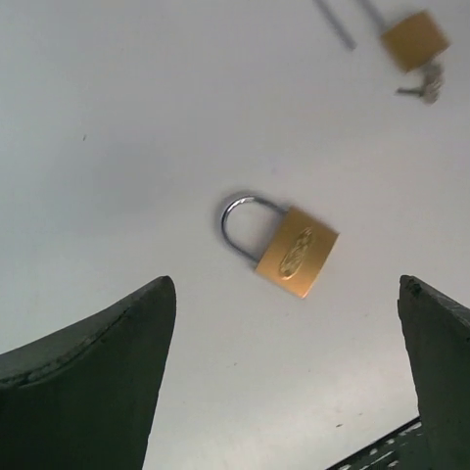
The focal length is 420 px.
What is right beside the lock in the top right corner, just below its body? A small bunch of keys is just below it.
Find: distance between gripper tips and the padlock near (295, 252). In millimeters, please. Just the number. 214
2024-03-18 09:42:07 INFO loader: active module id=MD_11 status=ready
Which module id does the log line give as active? The active module id is MD_11.
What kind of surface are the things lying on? A plain, pale grey surface
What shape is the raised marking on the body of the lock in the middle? Oval
